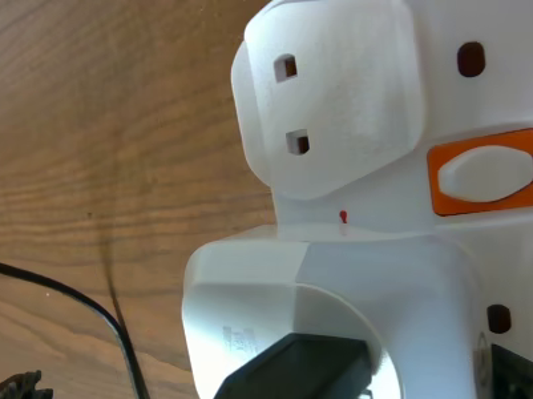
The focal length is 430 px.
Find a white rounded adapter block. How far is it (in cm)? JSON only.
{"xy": [327, 85], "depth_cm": 10.1}
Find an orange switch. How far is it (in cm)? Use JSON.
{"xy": [472, 161], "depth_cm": 9.0}
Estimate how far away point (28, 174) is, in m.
0.257
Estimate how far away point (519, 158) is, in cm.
8.7
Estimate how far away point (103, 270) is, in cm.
23.1
